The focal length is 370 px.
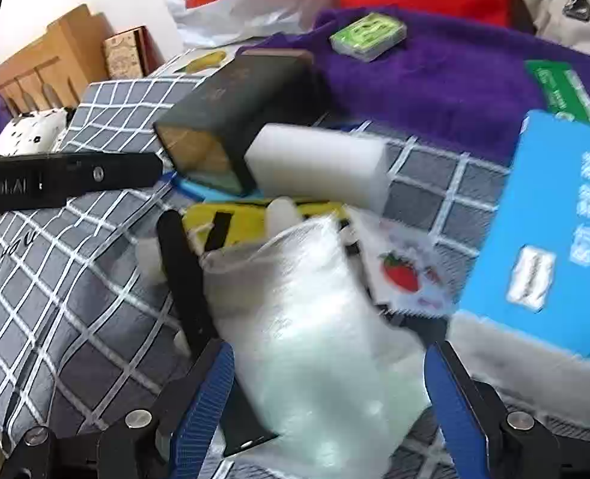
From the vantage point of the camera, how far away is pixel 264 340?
0.478 feet

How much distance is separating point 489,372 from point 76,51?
1.066 m

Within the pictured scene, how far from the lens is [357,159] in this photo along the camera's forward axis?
19.4 centimetres

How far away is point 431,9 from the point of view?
0.376m

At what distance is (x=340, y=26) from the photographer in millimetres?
391

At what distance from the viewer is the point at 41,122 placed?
106.9cm

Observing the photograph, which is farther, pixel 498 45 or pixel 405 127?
pixel 498 45

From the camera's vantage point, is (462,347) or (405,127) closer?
(462,347)

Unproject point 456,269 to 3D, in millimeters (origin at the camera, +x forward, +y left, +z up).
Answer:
(193, -91, -16)

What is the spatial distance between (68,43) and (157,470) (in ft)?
3.401

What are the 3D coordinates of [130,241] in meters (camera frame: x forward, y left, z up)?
(0.267, 0.128, 0.000)

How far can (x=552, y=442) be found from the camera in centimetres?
5.6

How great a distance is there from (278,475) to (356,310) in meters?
0.090

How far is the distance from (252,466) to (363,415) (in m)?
0.070

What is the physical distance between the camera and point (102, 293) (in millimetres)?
238

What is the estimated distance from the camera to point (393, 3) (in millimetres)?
399

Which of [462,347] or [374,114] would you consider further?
[374,114]

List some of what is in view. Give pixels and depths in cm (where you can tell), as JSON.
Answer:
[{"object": "purple fleece", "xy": [453, 83], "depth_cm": 30.7}, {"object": "blue tissue pack", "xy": [568, 251], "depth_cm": 12.0}, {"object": "clear bubble-wrap bag", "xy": [314, 336]}, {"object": "white foam block", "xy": [321, 164], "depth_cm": 20.1}]
